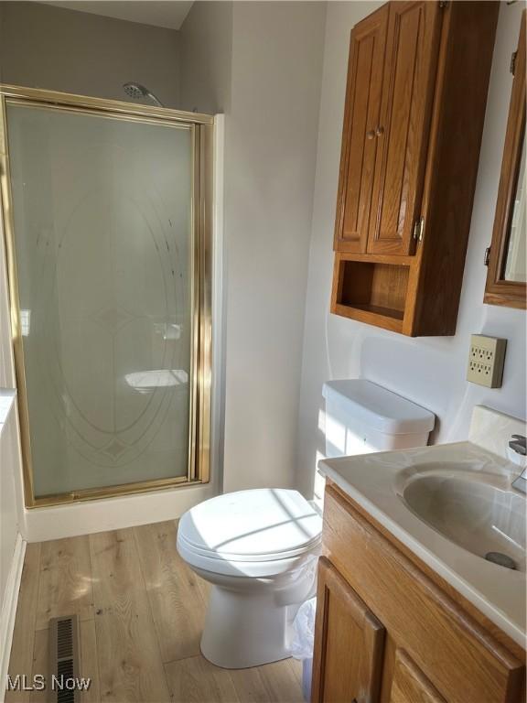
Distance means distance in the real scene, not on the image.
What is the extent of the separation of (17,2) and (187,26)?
81cm

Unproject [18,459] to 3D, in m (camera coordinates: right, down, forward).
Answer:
(-1.03, 0.45, 2.10)

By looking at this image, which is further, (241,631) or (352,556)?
(241,631)

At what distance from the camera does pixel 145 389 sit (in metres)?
2.31

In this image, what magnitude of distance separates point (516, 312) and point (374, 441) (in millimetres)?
550

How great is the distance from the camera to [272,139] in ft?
6.77

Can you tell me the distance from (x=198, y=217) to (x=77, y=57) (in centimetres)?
119

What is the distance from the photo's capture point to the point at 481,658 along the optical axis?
0.74 meters

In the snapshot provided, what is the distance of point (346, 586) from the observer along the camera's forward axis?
44.0 inches

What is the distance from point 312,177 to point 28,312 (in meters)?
1.32

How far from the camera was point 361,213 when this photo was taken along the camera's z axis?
1555mm

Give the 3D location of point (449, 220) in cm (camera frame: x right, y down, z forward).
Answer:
(50, -35, 134)

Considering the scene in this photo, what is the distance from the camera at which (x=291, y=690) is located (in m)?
1.54

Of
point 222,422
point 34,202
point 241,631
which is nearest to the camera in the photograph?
point 241,631

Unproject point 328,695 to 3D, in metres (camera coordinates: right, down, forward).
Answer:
(0.16, 0.85, 1.24)

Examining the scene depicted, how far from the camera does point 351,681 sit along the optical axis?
111 centimetres

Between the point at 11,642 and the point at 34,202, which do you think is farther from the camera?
the point at 34,202

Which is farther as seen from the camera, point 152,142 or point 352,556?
point 152,142

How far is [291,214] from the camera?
216 centimetres

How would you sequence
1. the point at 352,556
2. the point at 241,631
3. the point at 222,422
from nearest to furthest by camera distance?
the point at 352,556, the point at 241,631, the point at 222,422

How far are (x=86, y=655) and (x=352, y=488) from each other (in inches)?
46.2

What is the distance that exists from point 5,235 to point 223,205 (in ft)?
2.86

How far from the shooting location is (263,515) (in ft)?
5.28
